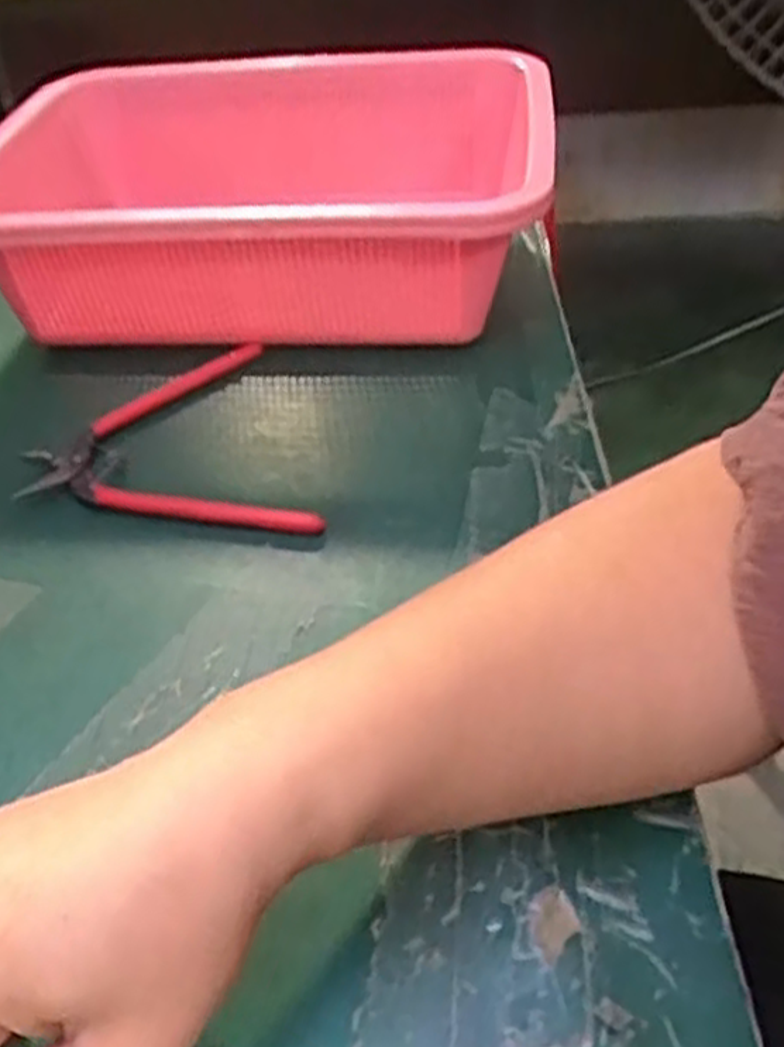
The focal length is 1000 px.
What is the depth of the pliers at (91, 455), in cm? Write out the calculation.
Edge pixels: (13, 494), (324, 532)
True size parallel to the image plane: about 14.4 cm
Size in the image = sqrt((324 - 13)^2 + (532 - 494)^2) = 313 px
Distance from the camera = focal length * true size / size in the image = 1000 * 14.4 / 313 = 46.0 cm
